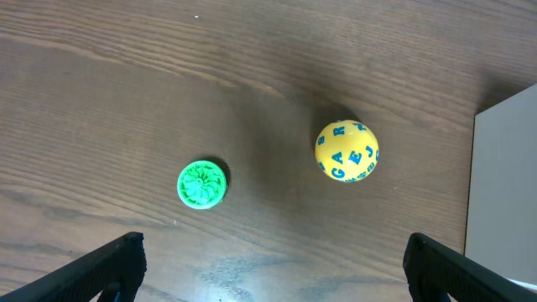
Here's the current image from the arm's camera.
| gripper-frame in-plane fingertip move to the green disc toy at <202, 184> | Left 72 mm, down 86 mm. |
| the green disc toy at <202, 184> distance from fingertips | 206 mm. |
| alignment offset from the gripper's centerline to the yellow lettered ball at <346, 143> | Right 73 mm, down 36 mm. |
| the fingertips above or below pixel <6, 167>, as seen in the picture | Below. |
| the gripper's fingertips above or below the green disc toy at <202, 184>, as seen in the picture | Below. |
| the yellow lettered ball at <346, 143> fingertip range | 187 mm. |
